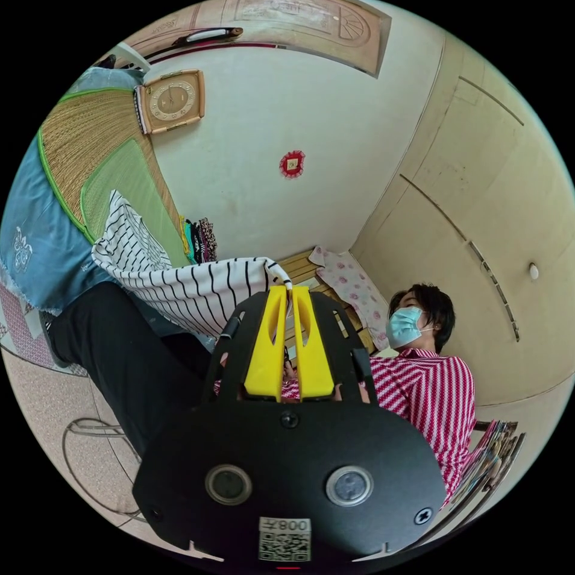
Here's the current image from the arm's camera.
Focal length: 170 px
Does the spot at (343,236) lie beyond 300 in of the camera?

No.

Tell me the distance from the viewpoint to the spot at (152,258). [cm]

53.3 cm.

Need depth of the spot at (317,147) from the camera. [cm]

126.4 cm.

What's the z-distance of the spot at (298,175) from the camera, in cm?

148.1 cm.

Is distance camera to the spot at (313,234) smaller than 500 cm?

Yes.

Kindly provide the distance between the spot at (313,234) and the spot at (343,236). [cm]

84.1 cm.

